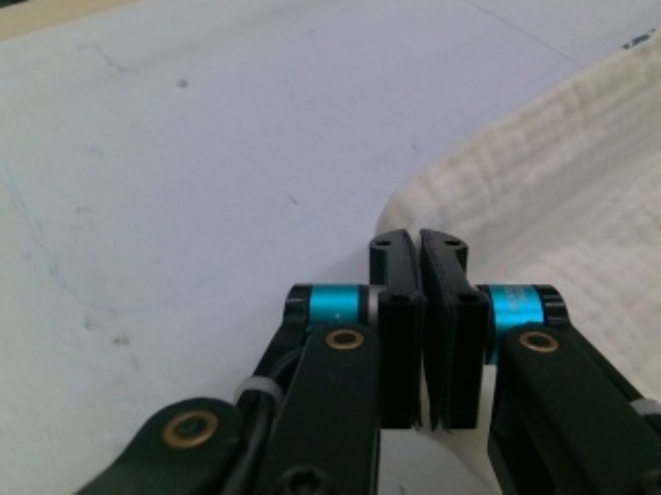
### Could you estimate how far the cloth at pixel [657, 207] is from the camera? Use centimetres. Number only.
18.2

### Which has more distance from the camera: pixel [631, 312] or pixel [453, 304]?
pixel [631, 312]

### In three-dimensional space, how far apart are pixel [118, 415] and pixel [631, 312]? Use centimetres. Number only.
18.2

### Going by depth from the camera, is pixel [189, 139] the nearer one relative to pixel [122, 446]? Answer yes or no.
No.

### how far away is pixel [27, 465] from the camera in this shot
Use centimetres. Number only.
14.2

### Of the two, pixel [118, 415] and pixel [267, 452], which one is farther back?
pixel [118, 415]

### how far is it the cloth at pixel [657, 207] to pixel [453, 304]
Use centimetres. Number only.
16.4

